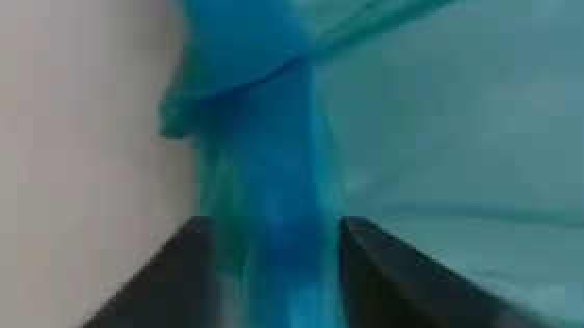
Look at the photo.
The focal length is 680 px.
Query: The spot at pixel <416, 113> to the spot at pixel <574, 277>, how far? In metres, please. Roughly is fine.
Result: About 0.04m apart.
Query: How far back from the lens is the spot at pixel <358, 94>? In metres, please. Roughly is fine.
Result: Its depth is about 0.11m.
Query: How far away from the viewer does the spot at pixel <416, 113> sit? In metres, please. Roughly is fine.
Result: About 0.12m.
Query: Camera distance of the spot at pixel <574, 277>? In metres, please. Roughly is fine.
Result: Maybe 0.12m.
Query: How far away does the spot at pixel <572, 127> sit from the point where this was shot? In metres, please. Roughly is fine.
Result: It's 0.11m away.
